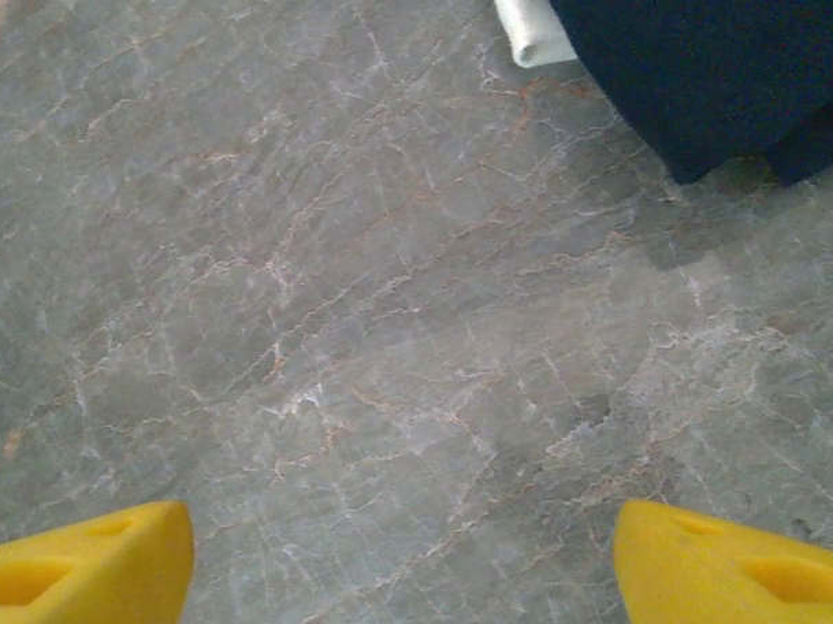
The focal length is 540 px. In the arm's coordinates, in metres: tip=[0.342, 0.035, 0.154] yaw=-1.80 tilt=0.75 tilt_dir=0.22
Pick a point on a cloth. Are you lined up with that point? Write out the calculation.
Cloth: pixel (718, 81)
Spot straight below the gripper: (529, 473)
Error right in the image: about 0.071 m
Error up in the image: about 0.114 m
Image right, in the arm's axes = (cos(yaw), sin(yaw)) = (cos(-1.80), sin(-1.80)) = (-0.227, -0.974)
Image up, in the arm's axes = (-sin(yaw), cos(yaw)) = (0.974, -0.227)
Move = error right * image right + error up * image up = 0.071 * (-0.227, -0.974) + 0.114 * (0.974, -0.227) = (0.095, -0.095) m
Goal = tip + move = (0.342, 0.035) + (0.095, -0.095) = (0.437, -0.060) m
Length of the move = sqrt(0.095^2 + (-0.095)^2) = 0.134 m
Lined up (within 0.02 m)? 0.134 >= 0.02, so no
